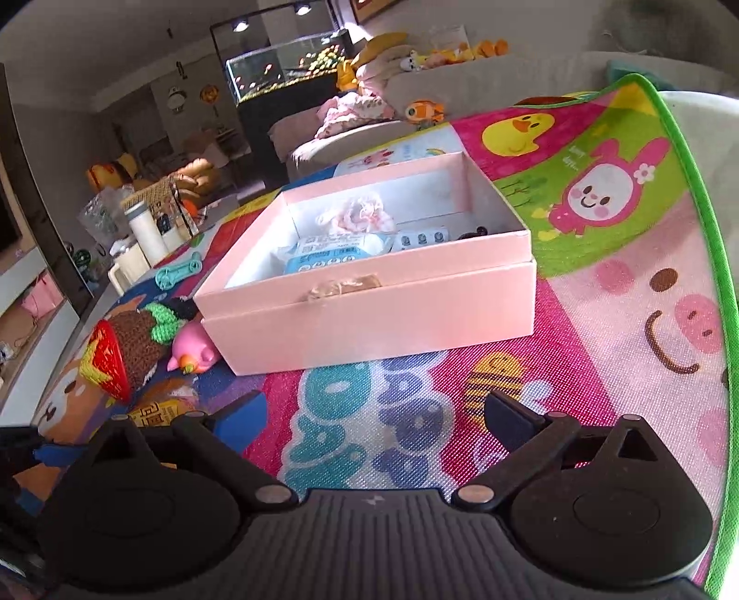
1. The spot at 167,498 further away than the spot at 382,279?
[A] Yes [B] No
B
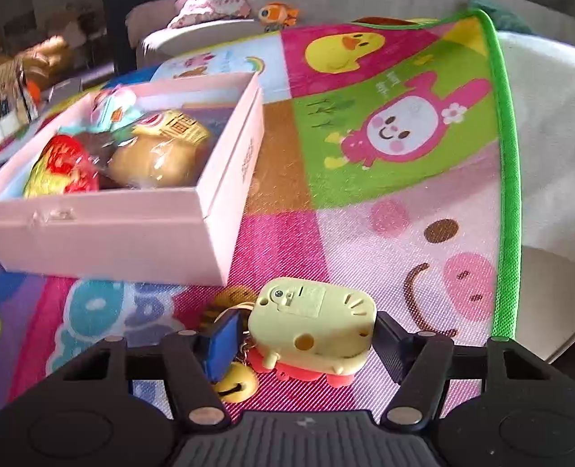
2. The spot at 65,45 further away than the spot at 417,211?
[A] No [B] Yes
B
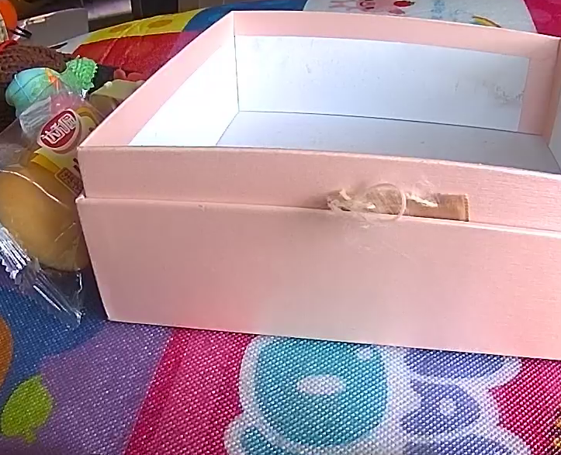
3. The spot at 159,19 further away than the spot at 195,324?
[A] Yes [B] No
A
